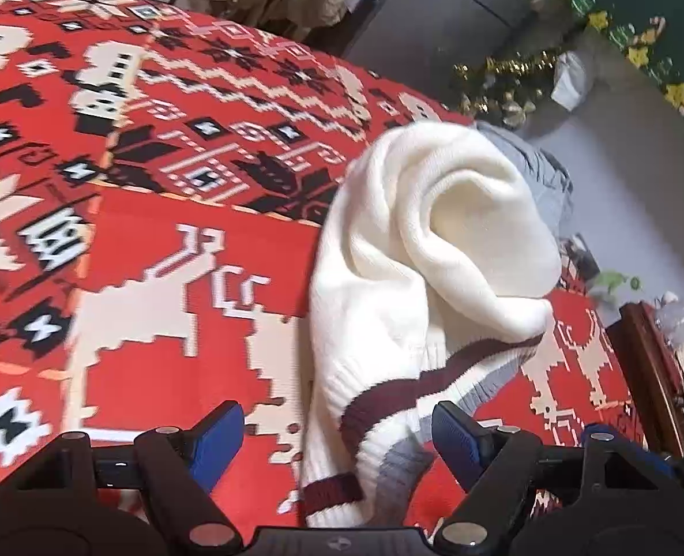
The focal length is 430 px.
- 3D distance between point <421, 188> and the cream sweater at <428, 265>: 1.5 inches
- the cream sweater at <428, 265> camera range: 7.8 inches
- deeper object, point <560, 208> vs the red patterned blanket at <53, 254>: Point <560, 208>
- point <622, 156> / the red patterned blanket at <53, 254> distance: 53.4 inches
